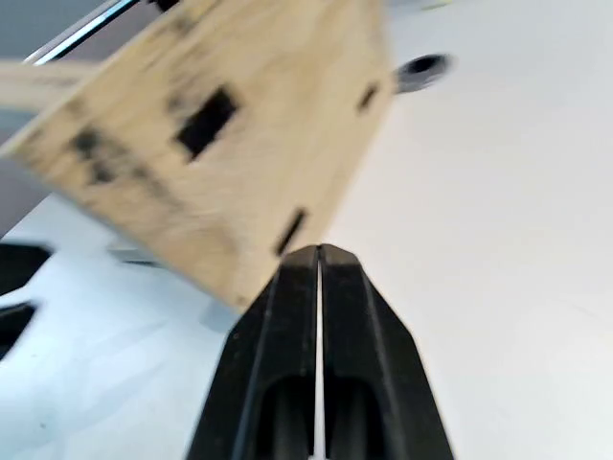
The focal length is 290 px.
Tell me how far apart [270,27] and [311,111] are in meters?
0.049

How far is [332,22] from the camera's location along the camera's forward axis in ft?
0.587

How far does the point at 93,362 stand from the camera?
238 mm

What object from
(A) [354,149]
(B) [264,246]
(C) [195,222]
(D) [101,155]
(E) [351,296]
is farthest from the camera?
(A) [354,149]

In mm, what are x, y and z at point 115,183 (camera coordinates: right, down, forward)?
(-70, -22, 105)

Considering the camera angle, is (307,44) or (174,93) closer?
(174,93)

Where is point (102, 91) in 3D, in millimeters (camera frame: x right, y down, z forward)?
(-69, -51, 97)

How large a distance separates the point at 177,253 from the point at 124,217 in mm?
26

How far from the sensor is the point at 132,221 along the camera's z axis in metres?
0.111

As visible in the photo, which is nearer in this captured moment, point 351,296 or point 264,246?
point 351,296

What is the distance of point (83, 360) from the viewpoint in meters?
0.244

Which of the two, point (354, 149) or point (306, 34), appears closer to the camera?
point (306, 34)

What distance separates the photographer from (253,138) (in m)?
0.147

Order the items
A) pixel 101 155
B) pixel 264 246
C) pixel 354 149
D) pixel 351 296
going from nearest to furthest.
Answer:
pixel 351 296 → pixel 101 155 → pixel 264 246 → pixel 354 149

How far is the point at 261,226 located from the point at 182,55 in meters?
0.084

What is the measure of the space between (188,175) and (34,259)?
0.111 metres

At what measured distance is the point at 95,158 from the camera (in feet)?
0.323

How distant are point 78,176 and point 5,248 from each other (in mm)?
107

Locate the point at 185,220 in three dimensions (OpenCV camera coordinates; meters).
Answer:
(-0.054, -0.010, 0.127)

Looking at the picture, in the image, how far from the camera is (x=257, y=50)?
14.0 cm

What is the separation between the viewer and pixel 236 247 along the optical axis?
151 mm

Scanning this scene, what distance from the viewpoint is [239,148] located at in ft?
0.466

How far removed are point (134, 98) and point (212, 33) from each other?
45 millimetres
